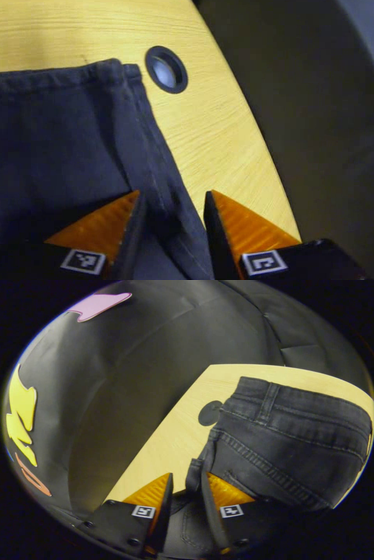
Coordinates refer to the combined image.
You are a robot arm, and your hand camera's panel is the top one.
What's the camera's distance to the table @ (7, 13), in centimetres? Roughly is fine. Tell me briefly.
Close to 10 cm.

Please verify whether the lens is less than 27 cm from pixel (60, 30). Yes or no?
Yes.

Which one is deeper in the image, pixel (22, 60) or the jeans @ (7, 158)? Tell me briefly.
The more distant is pixel (22, 60).

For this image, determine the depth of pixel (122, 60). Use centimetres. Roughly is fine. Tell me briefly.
Its depth is about 18 cm.

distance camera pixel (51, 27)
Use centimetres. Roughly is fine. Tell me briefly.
13 cm from the camera.

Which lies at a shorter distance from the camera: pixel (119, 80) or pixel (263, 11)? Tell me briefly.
Pretty sure it's pixel (119, 80).

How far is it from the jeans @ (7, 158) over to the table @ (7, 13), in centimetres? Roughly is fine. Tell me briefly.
Roughly 12 cm.

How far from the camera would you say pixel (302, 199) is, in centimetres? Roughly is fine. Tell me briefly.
About 31 cm.

